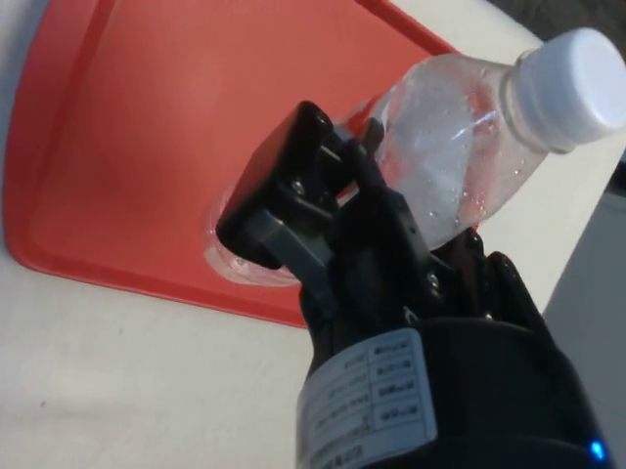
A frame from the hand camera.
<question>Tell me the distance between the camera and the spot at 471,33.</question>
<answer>Somewhere near 50.8 cm.</answer>
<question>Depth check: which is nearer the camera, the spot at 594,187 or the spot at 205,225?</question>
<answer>The spot at 205,225, it seems.</answer>
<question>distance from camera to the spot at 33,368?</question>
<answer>41.0 cm, roughly.</answer>
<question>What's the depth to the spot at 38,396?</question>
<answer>It's about 41.8 cm away.</answer>
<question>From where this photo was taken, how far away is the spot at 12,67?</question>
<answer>The camera is 34.3 cm from the spot at 12,67.</answer>
